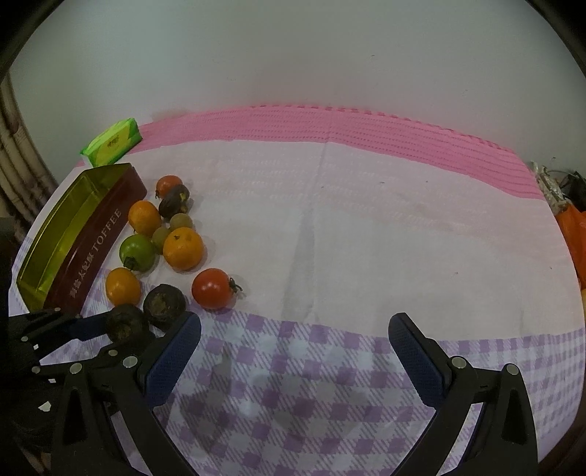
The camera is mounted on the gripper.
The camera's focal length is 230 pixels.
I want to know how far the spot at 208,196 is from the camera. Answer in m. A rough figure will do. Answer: 0.25m from the camera.
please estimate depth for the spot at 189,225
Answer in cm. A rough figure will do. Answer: Around 21cm.
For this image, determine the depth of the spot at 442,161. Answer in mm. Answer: About 279mm.
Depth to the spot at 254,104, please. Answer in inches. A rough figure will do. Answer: Estimated at 16in.
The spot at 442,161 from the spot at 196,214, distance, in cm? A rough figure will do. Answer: Estimated: 36cm.
